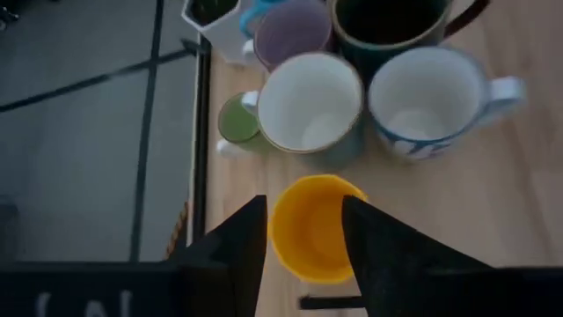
On the horizontal axis of the image, the green mug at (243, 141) is positioned relative to the gripper on the left.
The direction the handle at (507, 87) must move sideways to be horizontally centred in the image is left.
Camera depth of the handle relative to the green mug: closer.
